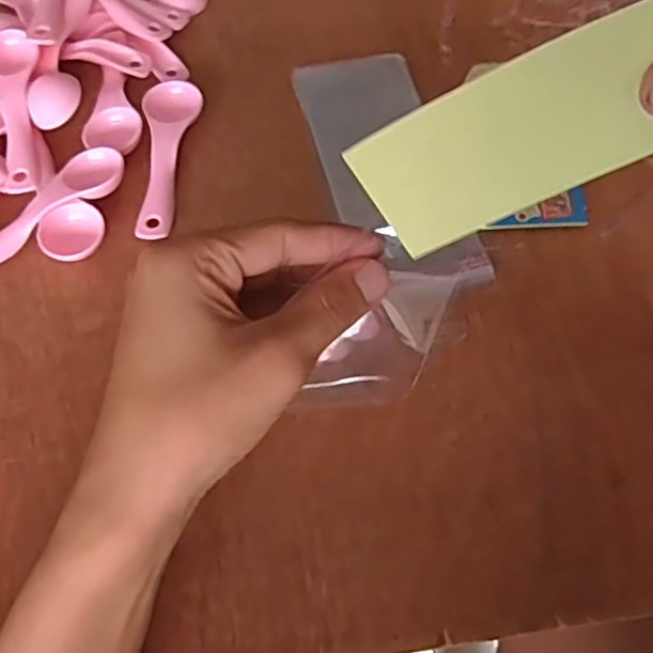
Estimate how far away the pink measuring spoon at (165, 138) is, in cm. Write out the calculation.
Opposite edges: (173, 80), (164, 238)
Real span across the line of sight ≈ 9.6 cm
Span in pixels = sqrt((173 - 164)^2 + (238 - 80)^2) = 158 px
Focal length ≈ 680 px
Depth = focal length * real span / span in pixels = 680 * 9.6 / 158 = 41.3 cm
